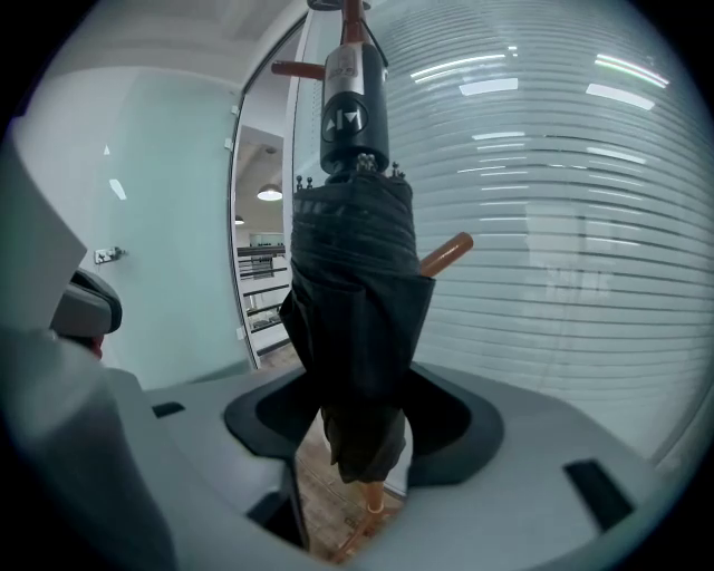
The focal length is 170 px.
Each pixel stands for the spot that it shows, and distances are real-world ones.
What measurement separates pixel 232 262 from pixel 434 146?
1319 millimetres

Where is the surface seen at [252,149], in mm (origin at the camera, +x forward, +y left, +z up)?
(1805, 1537, 1898)

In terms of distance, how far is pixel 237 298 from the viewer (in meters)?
1.08

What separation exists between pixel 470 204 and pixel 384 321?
0.735 ft

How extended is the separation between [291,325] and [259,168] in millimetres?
3244

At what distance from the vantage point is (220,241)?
37.28 inches

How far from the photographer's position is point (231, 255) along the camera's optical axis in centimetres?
102.4

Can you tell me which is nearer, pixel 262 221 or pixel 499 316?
pixel 499 316

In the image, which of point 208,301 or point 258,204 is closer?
point 208,301

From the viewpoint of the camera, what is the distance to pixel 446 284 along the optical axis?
23.8 centimetres

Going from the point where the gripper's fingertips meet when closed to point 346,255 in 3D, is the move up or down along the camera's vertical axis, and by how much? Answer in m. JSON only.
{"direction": "up", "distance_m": 0.064}

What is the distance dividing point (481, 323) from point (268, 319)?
2.11 m

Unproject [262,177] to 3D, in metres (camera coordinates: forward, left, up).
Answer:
(2.289, 1.596, 1.715)

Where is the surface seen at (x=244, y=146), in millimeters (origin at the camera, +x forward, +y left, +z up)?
(1675, 1583, 1868)

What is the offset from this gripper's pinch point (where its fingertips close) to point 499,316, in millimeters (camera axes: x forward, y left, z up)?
(91, -205, 4)

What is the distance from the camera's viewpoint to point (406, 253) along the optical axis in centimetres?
7.6

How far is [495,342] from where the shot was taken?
0.20m

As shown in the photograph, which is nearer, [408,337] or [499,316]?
[408,337]

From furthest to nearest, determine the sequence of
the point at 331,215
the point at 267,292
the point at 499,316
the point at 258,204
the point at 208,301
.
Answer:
the point at 258,204
the point at 267,292
the point at 208,301
the point at 499,316
the point at 331,215

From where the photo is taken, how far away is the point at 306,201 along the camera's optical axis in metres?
0.07

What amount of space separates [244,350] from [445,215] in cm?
154.1

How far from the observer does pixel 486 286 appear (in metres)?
0.20

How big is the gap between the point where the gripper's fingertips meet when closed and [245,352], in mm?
1485

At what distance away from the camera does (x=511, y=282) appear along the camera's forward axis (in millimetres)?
182

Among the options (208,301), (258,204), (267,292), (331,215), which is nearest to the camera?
(331,215)

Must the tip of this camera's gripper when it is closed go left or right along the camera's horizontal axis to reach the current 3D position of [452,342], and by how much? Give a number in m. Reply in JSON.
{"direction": "right", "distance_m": 0.157}

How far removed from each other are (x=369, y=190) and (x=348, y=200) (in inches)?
0.40
